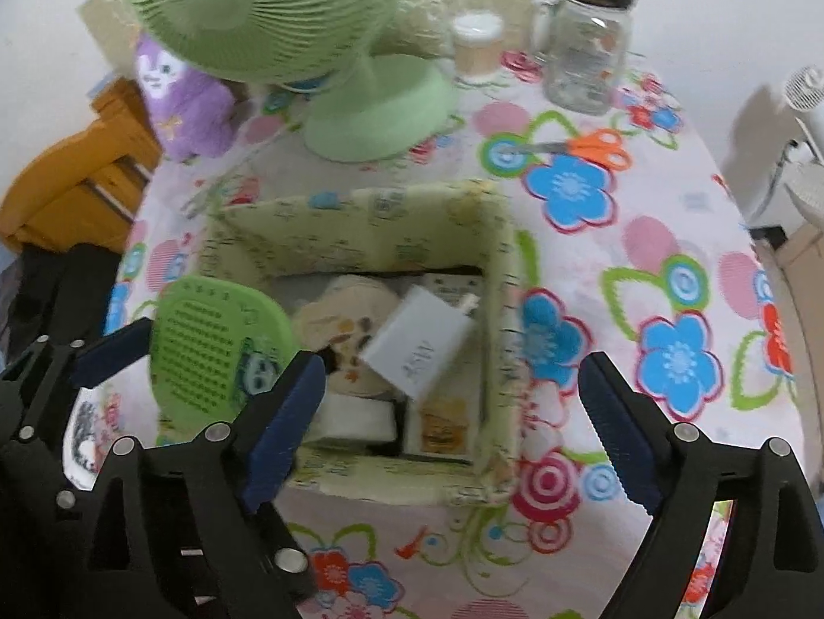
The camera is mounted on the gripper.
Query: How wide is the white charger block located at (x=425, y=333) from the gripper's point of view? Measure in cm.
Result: 5.6 cm
